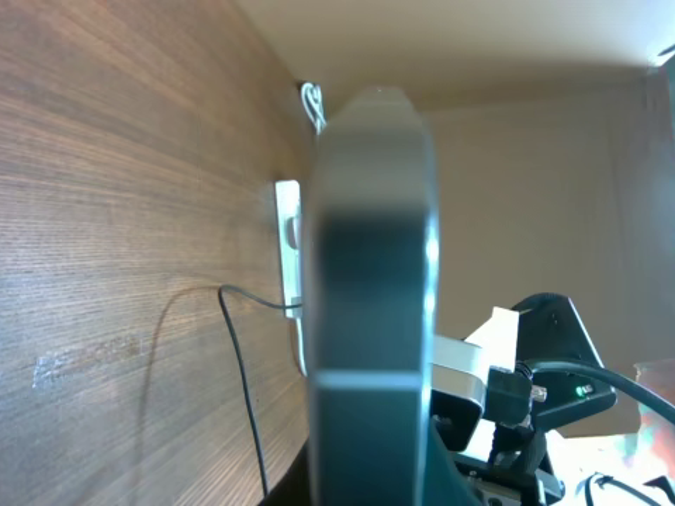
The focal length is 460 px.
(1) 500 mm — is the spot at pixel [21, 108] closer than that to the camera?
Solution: yes
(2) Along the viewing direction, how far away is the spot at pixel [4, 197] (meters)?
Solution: The spot at pixel [4, 197] sits about 0.248 m away.
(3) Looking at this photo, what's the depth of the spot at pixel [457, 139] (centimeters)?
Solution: 97.8 cm, roughly.
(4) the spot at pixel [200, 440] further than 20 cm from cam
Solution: yes
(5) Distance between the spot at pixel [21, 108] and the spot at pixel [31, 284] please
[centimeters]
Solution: 9.6 cm or so.
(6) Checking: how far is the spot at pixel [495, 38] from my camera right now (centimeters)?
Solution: 71.5 cm or so.
